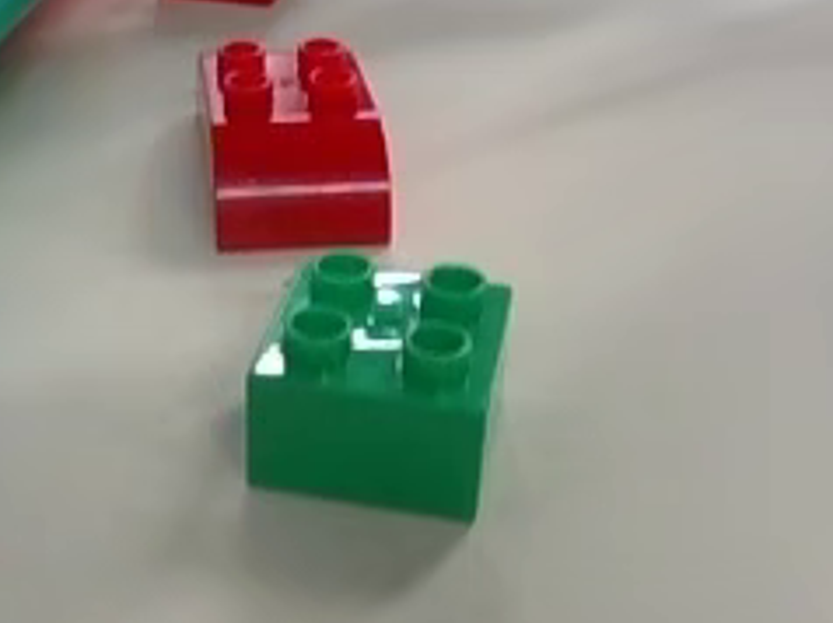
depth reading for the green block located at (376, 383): 7 inches.
